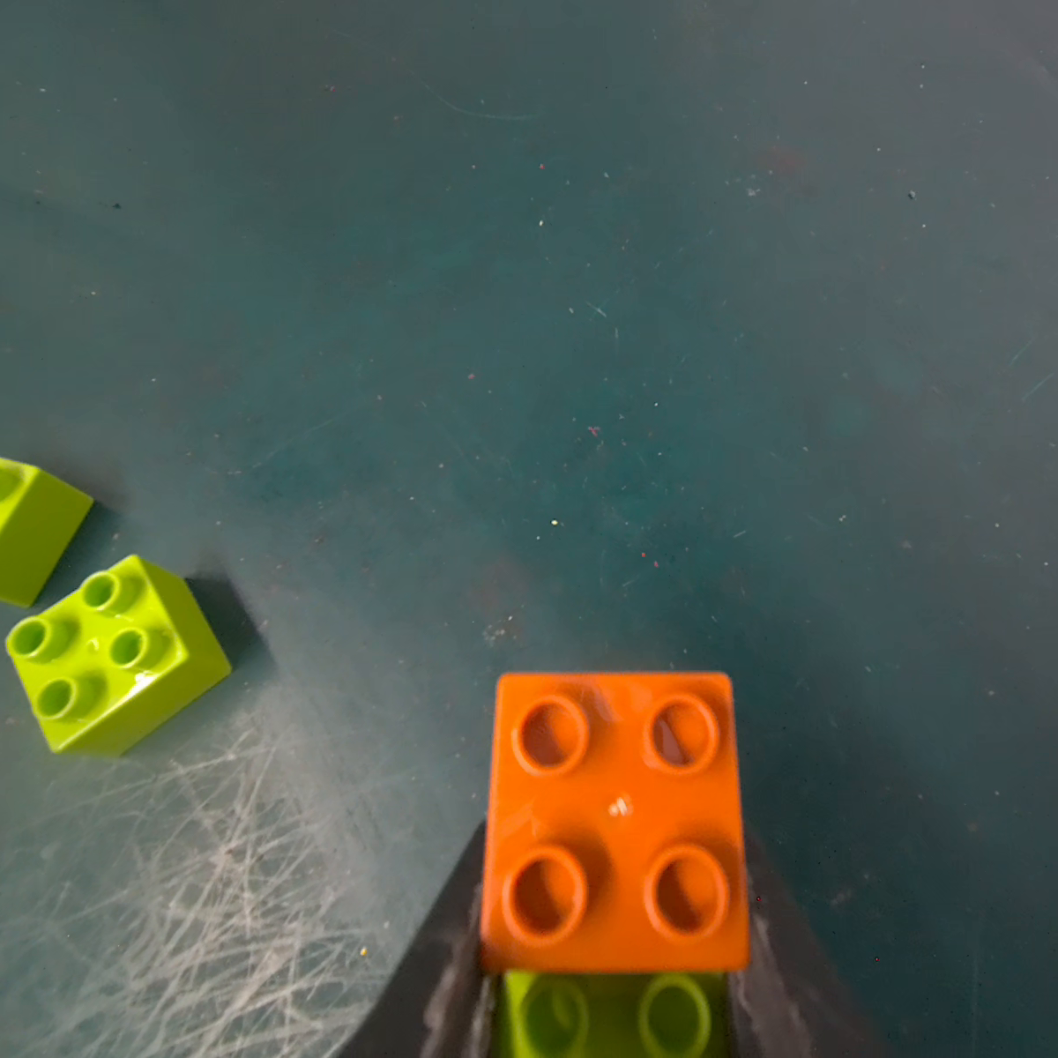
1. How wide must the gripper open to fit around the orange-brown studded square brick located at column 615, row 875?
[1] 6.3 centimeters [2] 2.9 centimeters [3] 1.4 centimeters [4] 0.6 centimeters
2
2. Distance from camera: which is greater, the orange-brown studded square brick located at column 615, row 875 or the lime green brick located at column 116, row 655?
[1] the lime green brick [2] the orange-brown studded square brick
1
